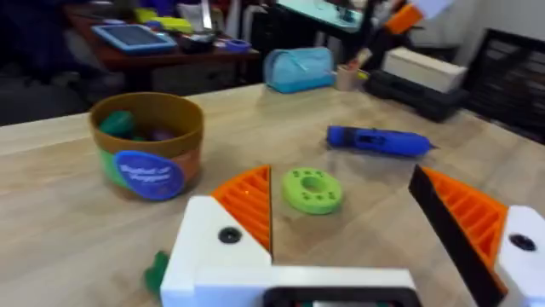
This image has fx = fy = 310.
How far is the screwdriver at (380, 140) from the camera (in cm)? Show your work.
Real span ~ 4.2 cm
Edges: (379, 152), (381, 130)
Span in pixels = sqrt((381 - 379)**2 + (152 - 130)**2) = 22 px
Depth = focal length * real span / span in pixels = 310 * 4.2 / 22 = 59.2 cm
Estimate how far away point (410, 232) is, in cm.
43.3
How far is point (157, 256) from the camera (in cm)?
30.5
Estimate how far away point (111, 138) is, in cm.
34.7
